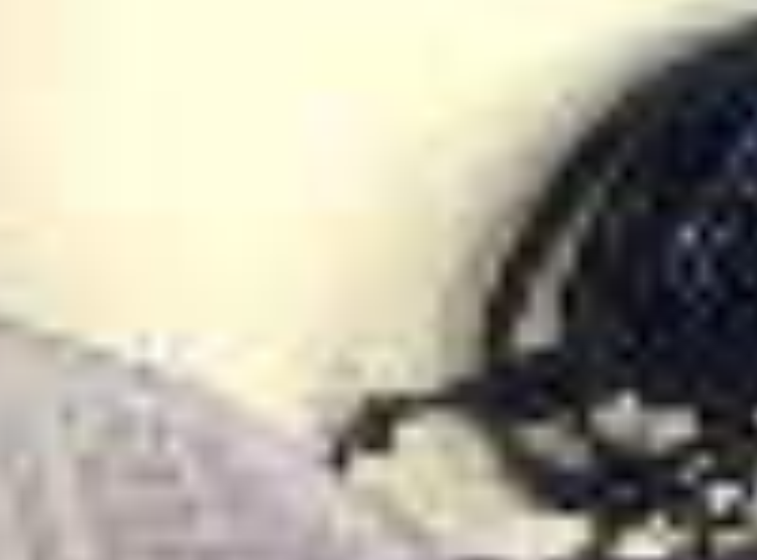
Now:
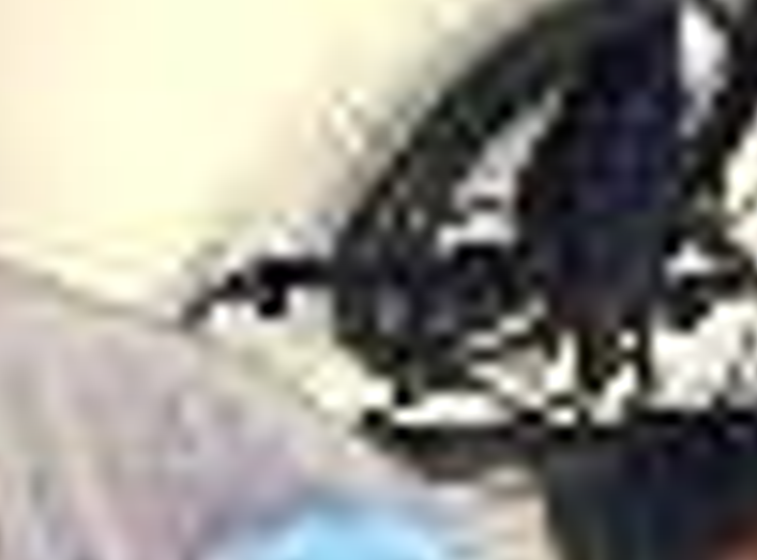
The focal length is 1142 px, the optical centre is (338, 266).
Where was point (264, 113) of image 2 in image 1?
[372, 230]
